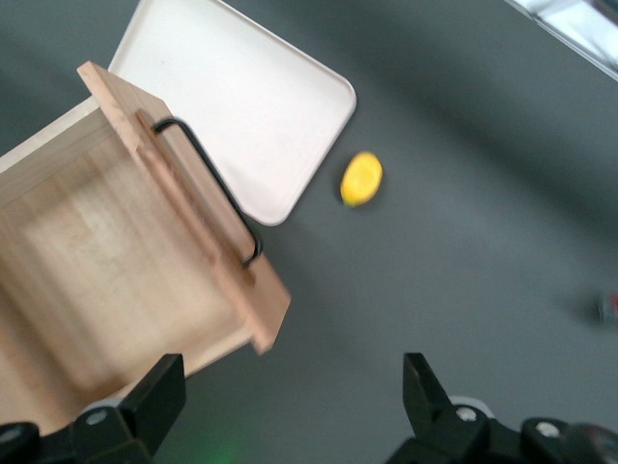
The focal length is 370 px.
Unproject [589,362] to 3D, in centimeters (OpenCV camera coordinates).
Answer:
(48.1, 22.7, 64.2)

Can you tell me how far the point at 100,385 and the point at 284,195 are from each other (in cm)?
37.2

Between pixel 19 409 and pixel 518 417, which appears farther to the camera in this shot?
pixel 518 417

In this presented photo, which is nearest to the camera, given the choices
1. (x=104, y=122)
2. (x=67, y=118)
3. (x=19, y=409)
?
(x=67, y=118)

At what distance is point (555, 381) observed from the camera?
0.650 meters

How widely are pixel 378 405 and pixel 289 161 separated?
46.5 centimetres

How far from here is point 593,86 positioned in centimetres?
58.0

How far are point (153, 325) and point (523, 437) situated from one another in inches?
15.03

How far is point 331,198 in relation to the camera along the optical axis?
62.9cm

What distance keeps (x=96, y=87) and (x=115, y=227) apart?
0.528ft

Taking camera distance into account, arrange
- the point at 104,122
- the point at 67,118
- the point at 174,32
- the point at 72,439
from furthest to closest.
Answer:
1. the point at 174,32
2. the point at 104,122
3. the point at 67,118
4. the point at 72,439

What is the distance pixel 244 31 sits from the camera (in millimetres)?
599

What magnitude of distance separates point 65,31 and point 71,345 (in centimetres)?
53.1

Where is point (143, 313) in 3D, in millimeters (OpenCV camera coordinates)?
(-182, 87, 396)

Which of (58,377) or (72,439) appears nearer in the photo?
(72,439)

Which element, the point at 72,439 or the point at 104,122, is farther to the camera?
the point at 104,122

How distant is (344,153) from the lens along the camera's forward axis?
617 millimetres

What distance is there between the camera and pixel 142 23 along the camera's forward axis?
0.607m

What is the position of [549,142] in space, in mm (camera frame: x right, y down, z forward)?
(382, -145, 596)

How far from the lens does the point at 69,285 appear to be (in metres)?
0.398

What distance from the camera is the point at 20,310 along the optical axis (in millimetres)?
401

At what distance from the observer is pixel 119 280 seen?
0.393 meters

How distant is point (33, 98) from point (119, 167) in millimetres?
425
